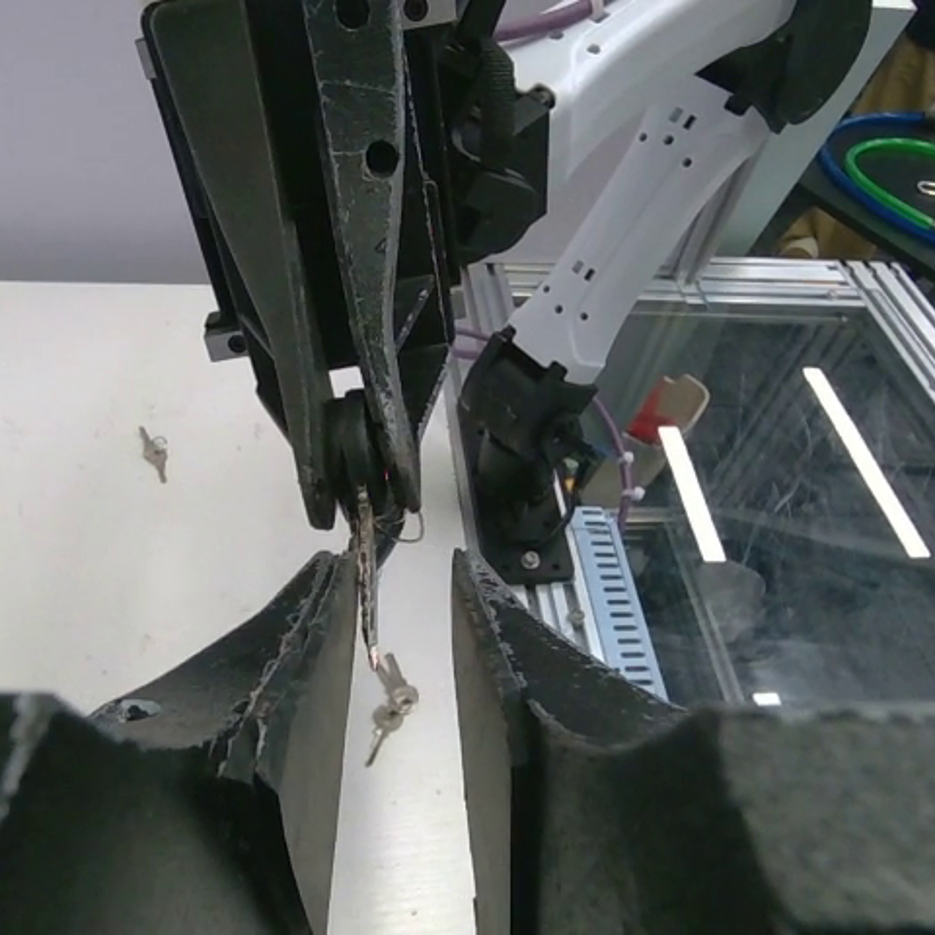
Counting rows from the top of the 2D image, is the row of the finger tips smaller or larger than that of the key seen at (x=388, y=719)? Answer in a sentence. The row number is smaller for the finger tips.
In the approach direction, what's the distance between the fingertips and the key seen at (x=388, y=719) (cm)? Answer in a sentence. The axial distance from the jaws to the key seen at (x=388, y=719) is 11.8 cm.
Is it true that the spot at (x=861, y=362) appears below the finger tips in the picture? No.
